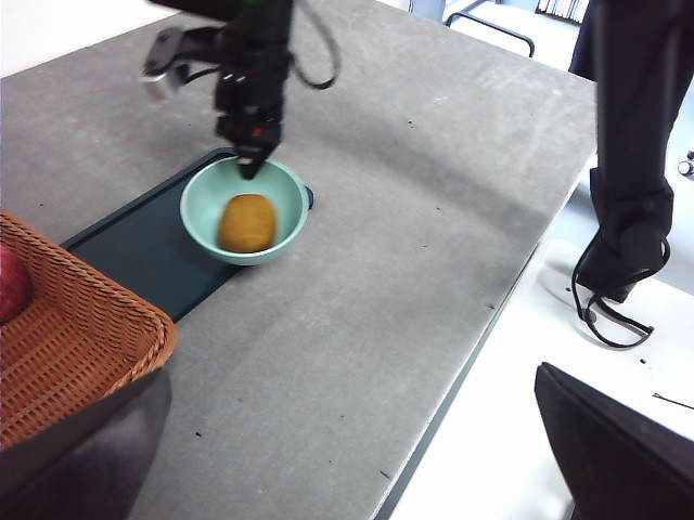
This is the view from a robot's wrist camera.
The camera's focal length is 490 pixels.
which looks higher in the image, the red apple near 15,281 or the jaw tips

The red apple near 15,281.

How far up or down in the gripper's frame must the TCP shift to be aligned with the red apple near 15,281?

Down by 9.8 centimeters.

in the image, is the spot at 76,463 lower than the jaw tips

Yes.

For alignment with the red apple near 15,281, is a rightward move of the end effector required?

No.

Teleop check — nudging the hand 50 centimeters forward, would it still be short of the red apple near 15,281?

No.

